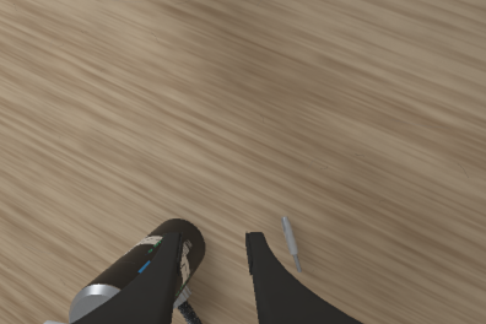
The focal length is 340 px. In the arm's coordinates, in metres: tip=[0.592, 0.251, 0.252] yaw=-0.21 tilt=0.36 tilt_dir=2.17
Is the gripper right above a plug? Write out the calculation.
Plug: at (291, 241)
Spot straight below the gripper: (264, 164)
Error right in the picture ~ 0.024 m
Error up in the picture ~ -0.065 m
Picture right, in the arm's axes = (cos(yaw), sin(yaw)) = (cos(-0.21), sin(-0.21)) = (0.978, -0.208)
Picture up, in the arm's axes = (-sin(yaw), cos(yaw)) = (0.208, 0.978)
Move = error right * picture right + error up * picture up = 0.024 * (0.978, -0.208) + (-0.065) * (0.208, 0.978) = (0.010, -0.069) m
New position = tip + move = (0.592, 0.251) + (0.010, -0.069) = (0.602, 0.182) m
Length of the move = sqrt(0.010**2 + (-0.069)**2) = 0.070 m
Lined up (within 0.02 m)? 0.070 >= 0.02, so no
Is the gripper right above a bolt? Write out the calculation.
Bolt: at (192, 316)
Spot straight below the gripper: (264, 164)
Error right in the picture ~ -0.065 m
Error up in the picture ~ -0.143 m
Picture right, in the arm's axes = (cos(yaw), sin(yaw)) = (cos(-0.21), sin(-0.21)) = (0.978, -0.208)
Picture up, in the arm's axes = (-sin(yaw), cos(yaw)) = (0.208, 0.978)
Move = error right * picture right + error up * picture up = -0.065 * (0.978, -0.208) + (-0.143) * (0.208, 0.978) = (-0.093, -0.126) m
New position = tip + move = (0.592, 0.251) + (-0.093, -0.126) = (0.499, 0.125) m
Length of the move = sqrt((-0.093)**2 + (-0.126)**2) = 0.157 m
Lined up (within 0.02 m)? 0.157 >= 0.02, so no
